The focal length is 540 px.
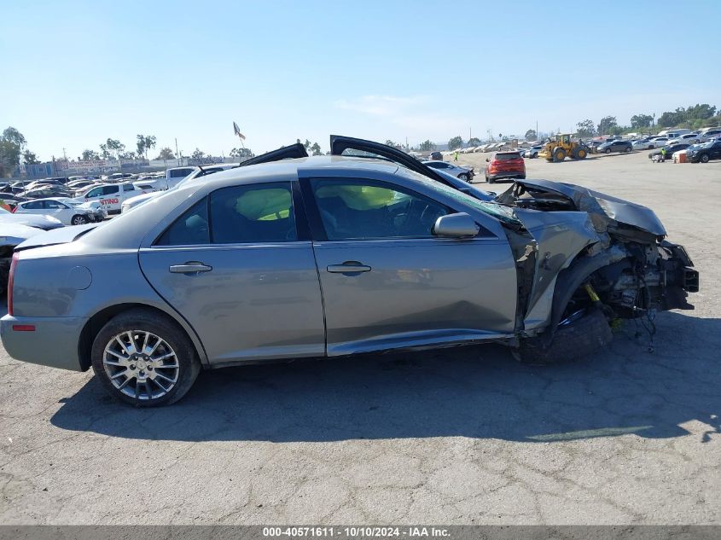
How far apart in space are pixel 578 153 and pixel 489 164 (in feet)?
82.9

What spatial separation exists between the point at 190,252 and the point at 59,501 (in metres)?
1.68

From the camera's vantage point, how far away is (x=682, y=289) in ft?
15.4

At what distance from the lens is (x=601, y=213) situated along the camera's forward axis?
4520 mm

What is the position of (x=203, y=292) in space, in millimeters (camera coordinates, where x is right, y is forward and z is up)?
(-1088, 3736, -154)

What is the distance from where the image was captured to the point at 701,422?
339 cm

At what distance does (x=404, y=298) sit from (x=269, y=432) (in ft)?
4.23

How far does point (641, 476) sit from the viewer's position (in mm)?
2902

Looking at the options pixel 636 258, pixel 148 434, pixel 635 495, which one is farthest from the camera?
pixel 636 258

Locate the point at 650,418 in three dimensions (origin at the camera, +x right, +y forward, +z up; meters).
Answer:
(1.88, 3.49, -0.96)

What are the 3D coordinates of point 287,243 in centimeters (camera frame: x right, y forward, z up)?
(-51, 379, 19)

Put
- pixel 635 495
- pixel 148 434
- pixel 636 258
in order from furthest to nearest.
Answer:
pixel 636 258 → pixel 148 434 → pixel 635 495

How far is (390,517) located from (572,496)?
0.94 m

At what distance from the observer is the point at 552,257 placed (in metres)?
4.12

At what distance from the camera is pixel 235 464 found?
3.21 m

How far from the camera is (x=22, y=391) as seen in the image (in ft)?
14.5

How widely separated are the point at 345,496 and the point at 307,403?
1115 mm

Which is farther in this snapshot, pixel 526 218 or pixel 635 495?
pixel 526 218

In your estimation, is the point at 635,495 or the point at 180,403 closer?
the point at 635,495

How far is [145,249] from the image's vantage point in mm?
3811

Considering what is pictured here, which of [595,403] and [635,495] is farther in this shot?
[595,403]

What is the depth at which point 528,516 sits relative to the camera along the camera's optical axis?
2.63m

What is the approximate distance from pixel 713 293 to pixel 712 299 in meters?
0.29
